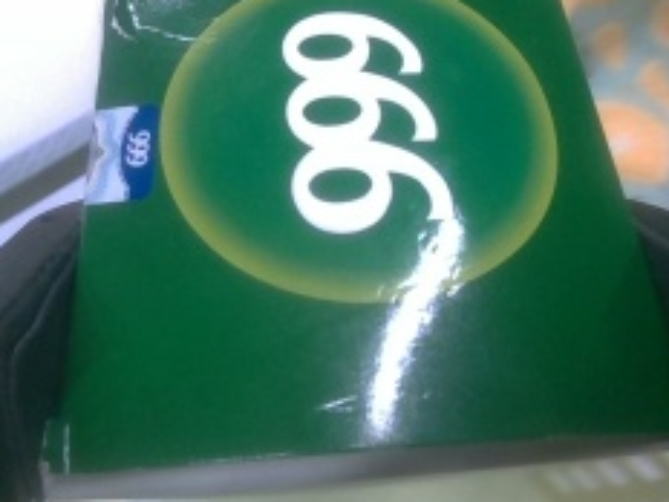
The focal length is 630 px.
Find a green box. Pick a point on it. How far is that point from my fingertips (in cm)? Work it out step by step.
Where the fingertips would meet: at (348, 229), depth ≈ 11.2 cm
Green box: at (364, 301), depth ≈ 6.7 cm
Ahead = object depth - fingertip depth = 6.7 - 11.2 = -4.5 cm
Right of the fingertips ≈ -0.3 cm
Down from the fingertips ≈ 0.5 cm
Total distance = sqrt(ahead^2 + right^2 + down^2) = sqrt((-4.5)^2 + (-0.3)^2 + 0.5^2) = 4.5 cm
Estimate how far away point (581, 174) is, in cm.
7.5
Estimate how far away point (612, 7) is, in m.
0.333
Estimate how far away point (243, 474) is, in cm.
6.2
